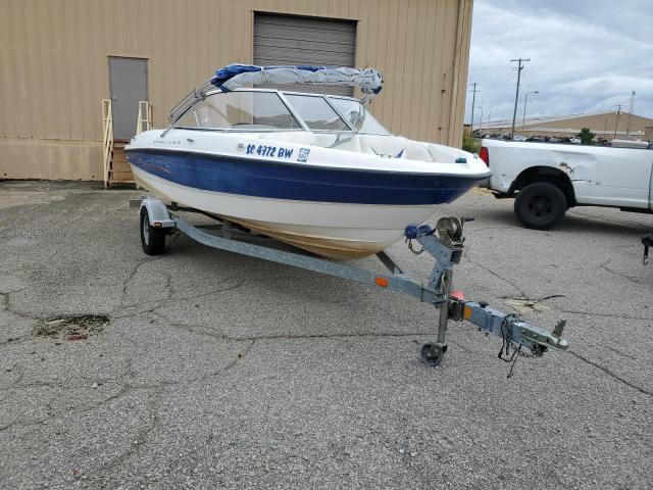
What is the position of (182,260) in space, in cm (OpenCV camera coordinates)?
(-165, 18, 590)

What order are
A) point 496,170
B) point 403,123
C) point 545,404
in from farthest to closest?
point 403,123, point 496,170, point 545,404

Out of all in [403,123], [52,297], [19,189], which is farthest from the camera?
[403,123]

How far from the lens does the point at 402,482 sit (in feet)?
7.80

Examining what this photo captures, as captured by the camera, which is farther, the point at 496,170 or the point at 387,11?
the point at 387,11

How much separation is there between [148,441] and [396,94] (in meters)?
11.9

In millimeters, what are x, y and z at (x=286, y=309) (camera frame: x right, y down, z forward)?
(-351, 565, 4496)

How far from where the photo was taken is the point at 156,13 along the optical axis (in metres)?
11.8

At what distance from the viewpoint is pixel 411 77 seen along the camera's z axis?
13.1 metres

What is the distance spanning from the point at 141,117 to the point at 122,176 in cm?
138

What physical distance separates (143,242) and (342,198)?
312cm

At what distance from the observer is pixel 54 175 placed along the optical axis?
12.2 m

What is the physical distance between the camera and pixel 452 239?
11.2 ft

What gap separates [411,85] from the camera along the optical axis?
1317cm

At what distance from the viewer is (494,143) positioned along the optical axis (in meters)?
8.86

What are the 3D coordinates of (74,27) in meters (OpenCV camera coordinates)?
(-5.66, -4.90, 11.60)

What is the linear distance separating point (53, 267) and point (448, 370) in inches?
170

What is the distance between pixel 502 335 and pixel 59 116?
11.9 m

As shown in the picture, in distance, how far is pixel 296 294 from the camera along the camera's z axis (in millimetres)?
4906

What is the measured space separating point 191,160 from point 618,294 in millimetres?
4558

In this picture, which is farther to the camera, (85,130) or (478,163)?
(85,130)

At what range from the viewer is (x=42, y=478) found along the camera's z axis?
2293 mm
